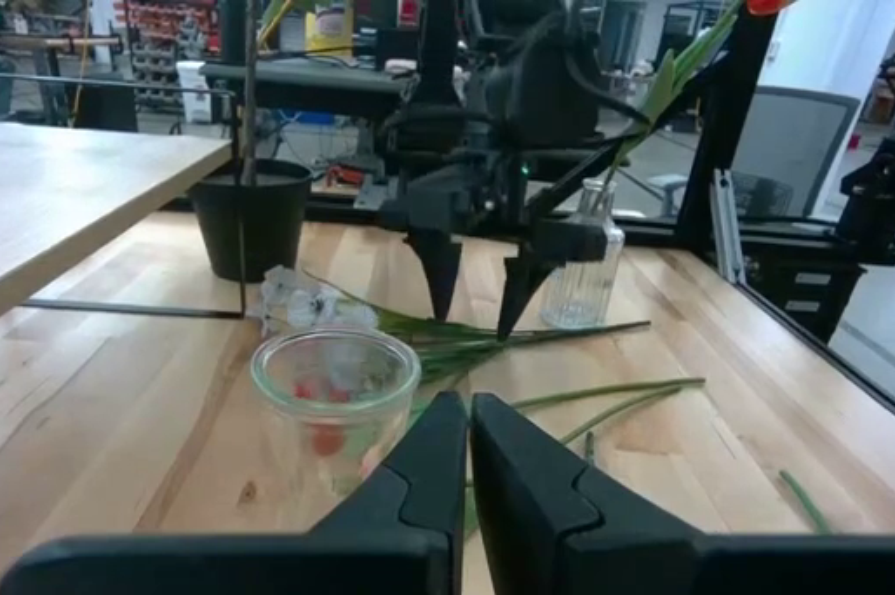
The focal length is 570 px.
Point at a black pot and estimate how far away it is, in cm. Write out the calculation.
Position in the image: (267, 202)
Edge pixels: (199, 220), (302, 220)
Span in pixels = 302 - 199 = 103 px
Real span ≈ 9.2 cm
Depth = focal length * real span / span in pixels = 570 * 9.2 / 103 = 50.9 cm
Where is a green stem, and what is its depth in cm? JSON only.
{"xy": [805, 501], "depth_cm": 32.2}
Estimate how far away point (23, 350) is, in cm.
39.7
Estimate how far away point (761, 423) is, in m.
0.39
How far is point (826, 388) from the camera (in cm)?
44.2
